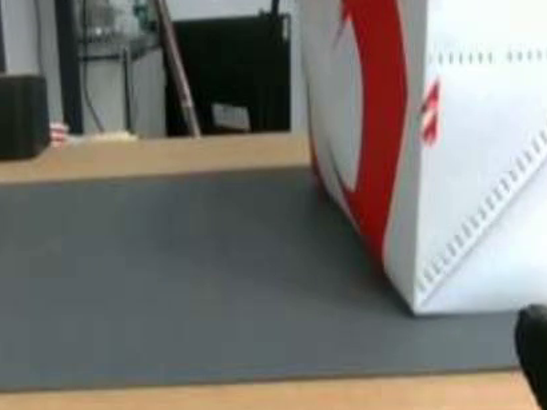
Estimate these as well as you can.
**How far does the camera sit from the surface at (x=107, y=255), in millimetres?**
Roughly 434 mm from the viewpoint.

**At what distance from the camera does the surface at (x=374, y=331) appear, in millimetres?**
Close to 316 mm.

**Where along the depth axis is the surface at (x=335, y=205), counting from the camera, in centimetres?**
About 52.6 cm.

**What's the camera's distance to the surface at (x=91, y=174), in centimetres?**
Approximately 67.9 cm.

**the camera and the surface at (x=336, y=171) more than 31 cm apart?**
yes

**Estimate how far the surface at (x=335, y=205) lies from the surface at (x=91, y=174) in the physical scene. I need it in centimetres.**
Around 28.9 cm.

